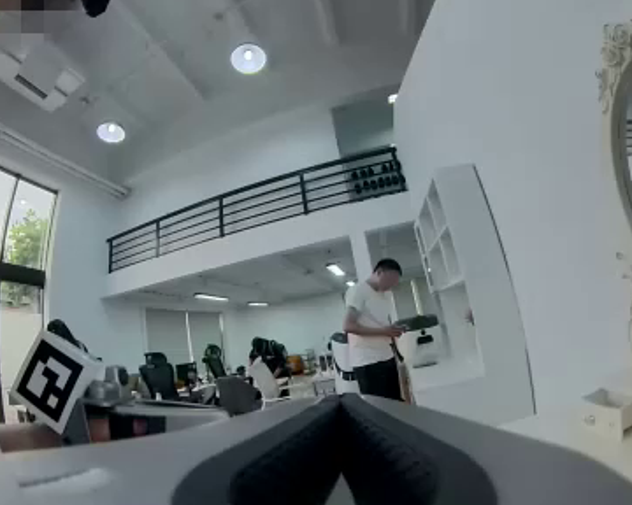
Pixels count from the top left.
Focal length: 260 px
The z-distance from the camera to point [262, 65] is 3699 mm.
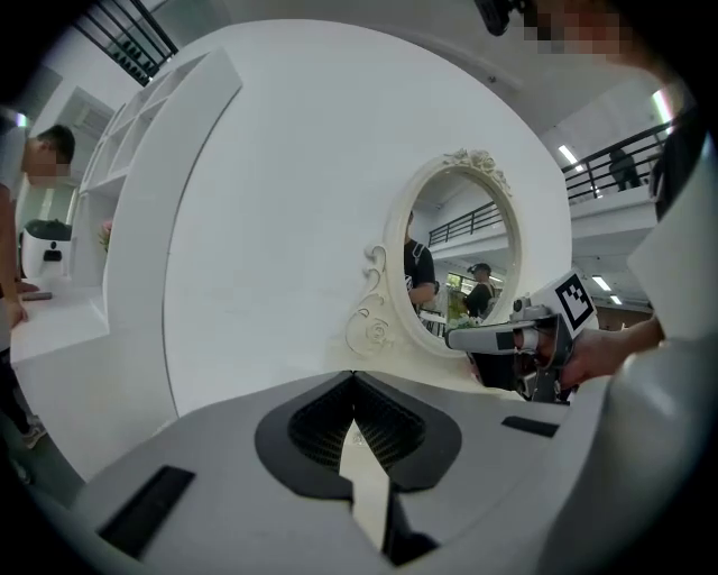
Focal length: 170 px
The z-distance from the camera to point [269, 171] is 449 mm.
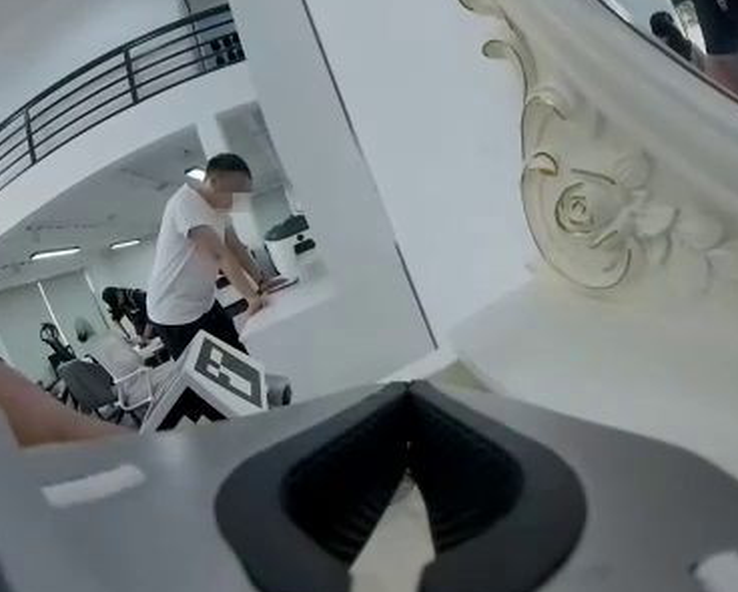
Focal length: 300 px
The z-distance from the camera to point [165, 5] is 2263 mm.
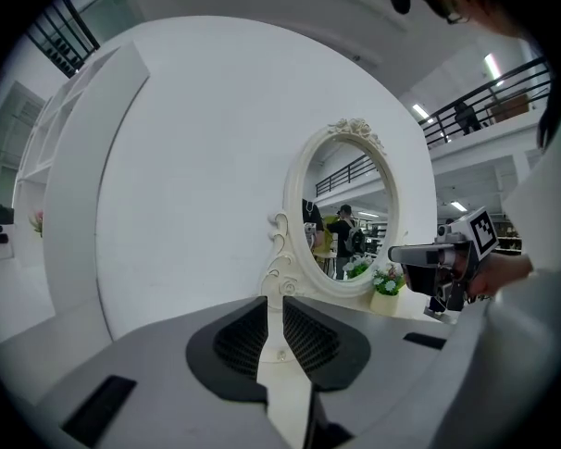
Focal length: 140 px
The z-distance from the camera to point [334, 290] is 435 mm.
